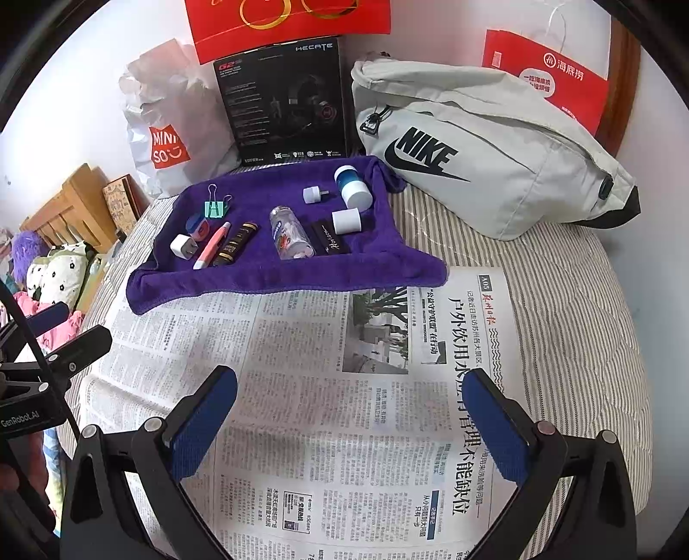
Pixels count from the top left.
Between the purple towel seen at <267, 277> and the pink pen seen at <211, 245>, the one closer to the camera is the purple towel.
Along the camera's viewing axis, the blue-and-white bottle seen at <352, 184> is 0.324 m out.
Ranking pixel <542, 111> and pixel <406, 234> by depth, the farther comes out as pixel <406, 234>.
